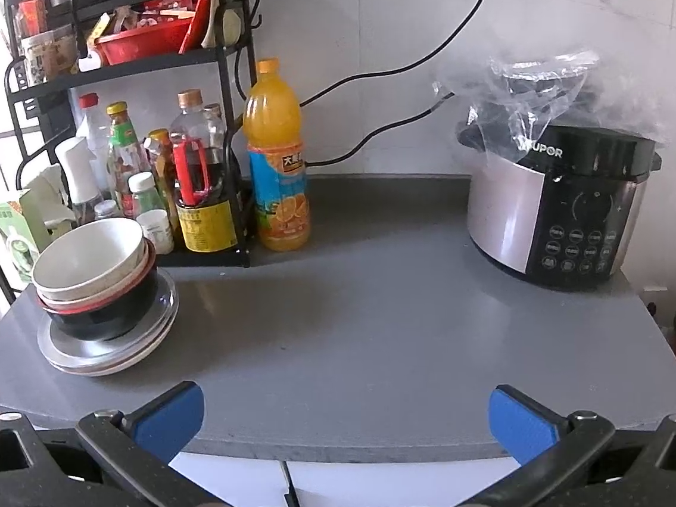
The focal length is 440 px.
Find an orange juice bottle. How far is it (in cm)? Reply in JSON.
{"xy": [271, 121], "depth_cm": 56.0}
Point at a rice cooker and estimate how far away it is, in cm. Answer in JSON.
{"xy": [555, 213], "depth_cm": 49.5}
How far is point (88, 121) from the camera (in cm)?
66.0
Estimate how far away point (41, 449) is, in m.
0.063
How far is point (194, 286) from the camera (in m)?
0.625
